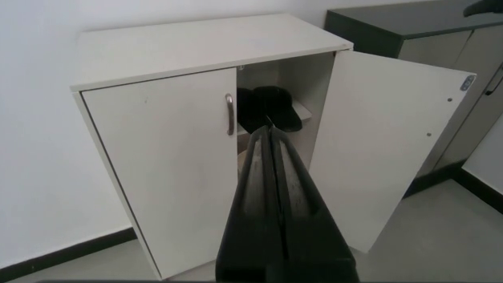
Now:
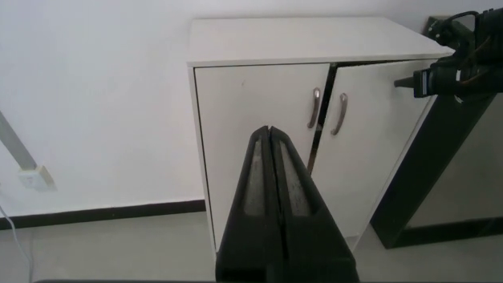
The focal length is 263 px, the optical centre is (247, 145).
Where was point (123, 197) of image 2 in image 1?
[42, 246]
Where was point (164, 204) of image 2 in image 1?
[95, 241]
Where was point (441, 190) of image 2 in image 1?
hidden
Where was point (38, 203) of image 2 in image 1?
out of view
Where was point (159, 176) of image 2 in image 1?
[79, 213]
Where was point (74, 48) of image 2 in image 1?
out of view
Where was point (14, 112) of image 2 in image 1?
out of view
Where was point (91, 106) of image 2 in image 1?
out of view
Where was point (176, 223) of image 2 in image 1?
[113, 258]
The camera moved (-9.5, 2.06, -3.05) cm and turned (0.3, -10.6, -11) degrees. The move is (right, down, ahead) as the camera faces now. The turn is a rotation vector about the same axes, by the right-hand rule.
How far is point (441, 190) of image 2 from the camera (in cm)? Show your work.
Match in image 1: hidden, so can't triangulate
Depth by eye ≈ 92.8 cm
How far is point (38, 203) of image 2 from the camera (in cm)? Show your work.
Match in image 1: out of view, so can't triangulate
Depth by eye ≈ 99.7 cm
